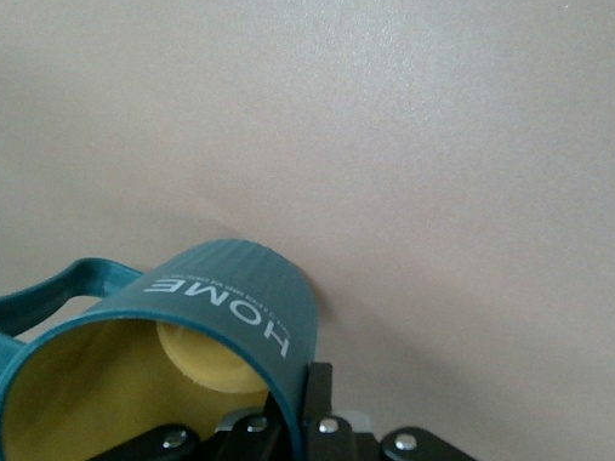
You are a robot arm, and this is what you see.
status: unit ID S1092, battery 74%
From this vantage point, how far off is the cup @ 153,376?
around 7.7 inches

Say how far the spot at 319,185 is from the spot at 206,146.
around 2.4 inches

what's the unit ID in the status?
S1092

Find the real distance, not the image one, between the spot at 192,448 and the cup @ 153,376.
around 3.6 inches

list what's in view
a mug, black gripper fingers, a plain pale surface

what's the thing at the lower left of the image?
It's a blue-green mug with a yellow inside, lying tilted with its open end toward the camera.

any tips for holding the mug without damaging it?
Grip the wall gently with just enough force to stop it slipping, and keep it level if there's anything inside.

